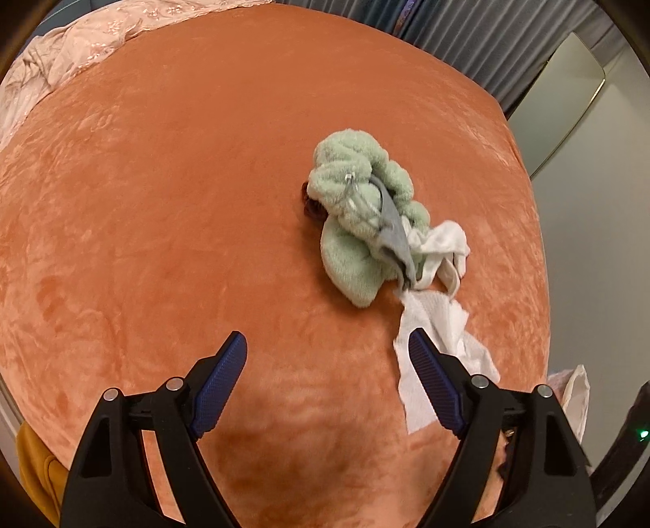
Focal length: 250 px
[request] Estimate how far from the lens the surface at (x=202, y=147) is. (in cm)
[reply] Around 27.1cm
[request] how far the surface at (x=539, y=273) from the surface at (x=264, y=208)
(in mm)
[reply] Around 502mm
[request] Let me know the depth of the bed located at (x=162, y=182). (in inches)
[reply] Around 9.3in
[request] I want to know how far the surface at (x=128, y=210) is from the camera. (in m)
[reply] Around 0.211m
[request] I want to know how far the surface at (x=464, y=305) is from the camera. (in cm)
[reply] Around 27.5cm
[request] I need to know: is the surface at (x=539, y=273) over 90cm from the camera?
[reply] No
